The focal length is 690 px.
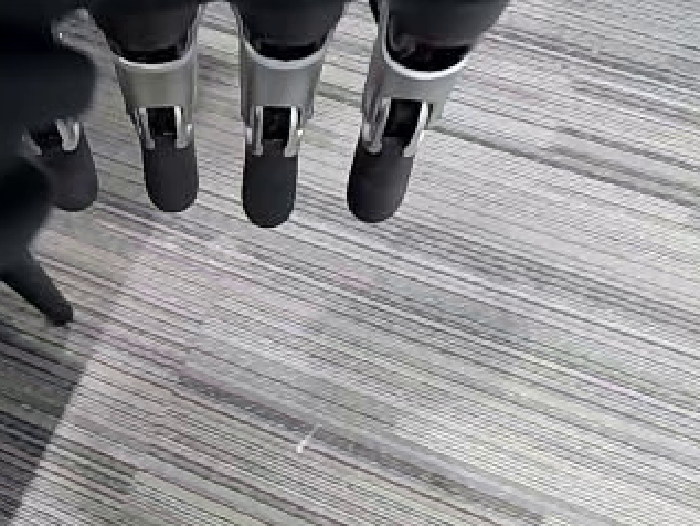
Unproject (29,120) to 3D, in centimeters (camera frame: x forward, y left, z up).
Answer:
(6.3, 3.0, 1.3)

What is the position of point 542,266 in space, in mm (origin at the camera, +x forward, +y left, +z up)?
(678, -168, -6)

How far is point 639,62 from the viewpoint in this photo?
2.559ft

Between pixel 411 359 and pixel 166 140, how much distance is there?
1.590 feet

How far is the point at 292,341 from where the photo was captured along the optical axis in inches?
24.56

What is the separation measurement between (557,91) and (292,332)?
35.5 centimetres

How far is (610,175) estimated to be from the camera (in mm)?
724

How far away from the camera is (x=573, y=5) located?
2.635 ft

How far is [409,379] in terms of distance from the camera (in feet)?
2.04

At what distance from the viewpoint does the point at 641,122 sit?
0.75 metres

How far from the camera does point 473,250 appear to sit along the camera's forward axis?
0.68 meters

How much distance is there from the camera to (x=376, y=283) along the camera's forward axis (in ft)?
2.15

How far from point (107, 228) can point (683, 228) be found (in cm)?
52.9

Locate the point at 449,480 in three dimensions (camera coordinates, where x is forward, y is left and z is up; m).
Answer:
(0.587, -0.083, -0.181)

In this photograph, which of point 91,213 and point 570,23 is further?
point 570,23

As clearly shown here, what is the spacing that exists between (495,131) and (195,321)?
1.124ft

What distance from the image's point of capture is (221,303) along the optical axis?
2.075 ft

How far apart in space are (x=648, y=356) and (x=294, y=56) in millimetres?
586

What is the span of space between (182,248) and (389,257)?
19.4cm

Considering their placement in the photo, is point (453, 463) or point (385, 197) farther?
point (453, 463)

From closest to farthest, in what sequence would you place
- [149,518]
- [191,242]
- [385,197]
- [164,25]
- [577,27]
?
[164,25] → [385,197] → [149,518] → [191,242] → [577,27]

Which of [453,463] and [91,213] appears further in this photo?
[91,213]

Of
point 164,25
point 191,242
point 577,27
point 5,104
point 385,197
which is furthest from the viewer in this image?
point 577,27
